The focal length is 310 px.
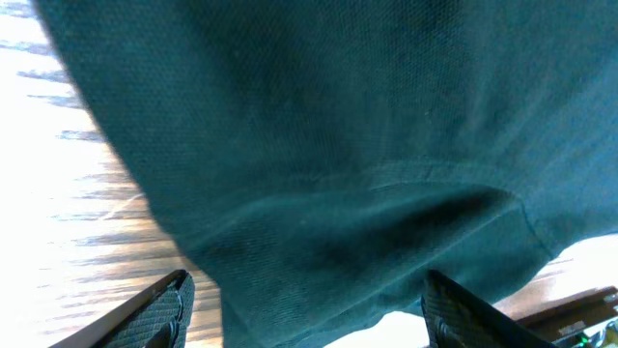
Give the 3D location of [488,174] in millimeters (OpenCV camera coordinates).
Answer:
(67, 0, 117)

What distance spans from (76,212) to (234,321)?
0.070 meters

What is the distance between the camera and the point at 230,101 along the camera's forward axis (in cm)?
6.5

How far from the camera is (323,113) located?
75mm

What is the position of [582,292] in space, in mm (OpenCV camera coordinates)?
(302, 130, 343)

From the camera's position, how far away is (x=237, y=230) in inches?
3.62

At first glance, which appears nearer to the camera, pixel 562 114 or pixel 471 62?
pixel 471 62

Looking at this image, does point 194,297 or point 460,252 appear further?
point 460,252

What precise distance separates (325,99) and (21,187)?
6.9cm

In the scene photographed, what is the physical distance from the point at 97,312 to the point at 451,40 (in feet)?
0.422

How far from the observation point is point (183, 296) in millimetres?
91

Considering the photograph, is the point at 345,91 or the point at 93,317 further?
the point at 93,317

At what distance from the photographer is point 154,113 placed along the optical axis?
6.2cm

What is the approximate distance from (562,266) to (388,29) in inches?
11.14

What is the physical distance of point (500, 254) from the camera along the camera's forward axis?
0.165 metres

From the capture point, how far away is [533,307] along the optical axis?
1.007 ft

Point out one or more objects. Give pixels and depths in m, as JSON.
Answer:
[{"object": "dark cloth", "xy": [328, 165], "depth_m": 0.084}]

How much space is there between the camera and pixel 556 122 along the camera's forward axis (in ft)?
0.377
